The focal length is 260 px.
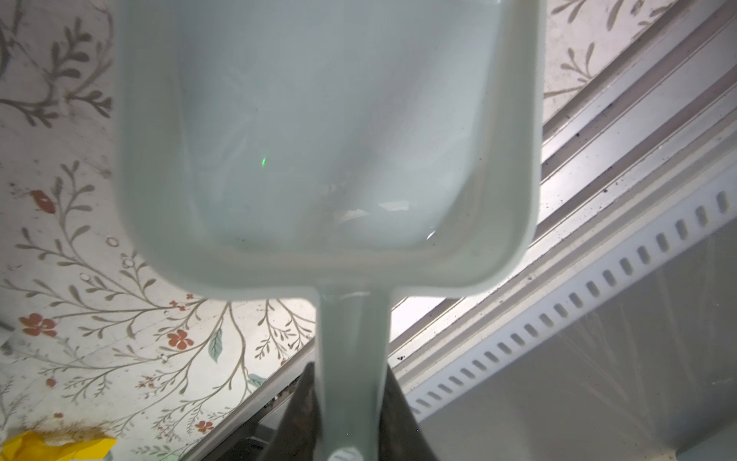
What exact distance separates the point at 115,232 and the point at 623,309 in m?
0.321

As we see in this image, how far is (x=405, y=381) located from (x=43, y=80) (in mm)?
254

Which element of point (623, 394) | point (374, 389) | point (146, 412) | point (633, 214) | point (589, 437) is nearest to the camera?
point (374, 389)

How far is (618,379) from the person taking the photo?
222 mm

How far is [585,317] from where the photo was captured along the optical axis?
0.184 meters

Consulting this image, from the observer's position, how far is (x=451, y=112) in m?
0.101

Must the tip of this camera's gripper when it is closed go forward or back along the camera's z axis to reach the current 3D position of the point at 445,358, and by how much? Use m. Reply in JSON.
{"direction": "forward", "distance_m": 0.098}

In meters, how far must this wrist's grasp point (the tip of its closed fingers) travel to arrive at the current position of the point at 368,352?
0.029

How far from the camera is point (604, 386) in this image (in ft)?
0.740

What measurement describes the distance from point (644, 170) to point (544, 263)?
6.5 centimetres

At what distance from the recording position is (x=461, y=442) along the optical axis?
0.829 ft

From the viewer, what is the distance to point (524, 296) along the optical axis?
0.171m

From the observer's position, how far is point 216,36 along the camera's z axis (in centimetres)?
9.1

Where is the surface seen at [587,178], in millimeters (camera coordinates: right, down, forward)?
(129, -25, 137)

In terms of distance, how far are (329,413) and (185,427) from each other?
0.211 meters

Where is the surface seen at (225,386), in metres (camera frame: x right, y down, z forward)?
(-0.088, 0.107, 0.190)

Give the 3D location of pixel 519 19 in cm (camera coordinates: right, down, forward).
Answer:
(6.4, -7.2, 9.5)

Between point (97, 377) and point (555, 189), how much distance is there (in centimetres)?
30.7

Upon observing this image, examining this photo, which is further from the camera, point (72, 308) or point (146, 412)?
point (146, 412)

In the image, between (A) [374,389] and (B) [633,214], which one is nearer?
(A) [374,389]

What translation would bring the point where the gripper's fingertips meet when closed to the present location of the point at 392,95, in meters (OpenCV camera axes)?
(0.018, -0.099, 0.005)

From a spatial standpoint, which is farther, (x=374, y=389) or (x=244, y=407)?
(x=244, y=407)

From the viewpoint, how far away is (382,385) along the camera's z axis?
0.245 feet

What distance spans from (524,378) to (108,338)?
304 millimetres

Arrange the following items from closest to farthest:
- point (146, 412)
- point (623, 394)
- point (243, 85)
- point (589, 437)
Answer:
point (243, 85) → point (146, 412) → point (623, 394) → point (589, 437)

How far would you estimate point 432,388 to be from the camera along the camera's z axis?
0.682ft

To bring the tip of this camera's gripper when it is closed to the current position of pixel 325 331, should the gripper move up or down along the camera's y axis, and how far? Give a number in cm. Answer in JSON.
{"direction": "up", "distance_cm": 2.5}
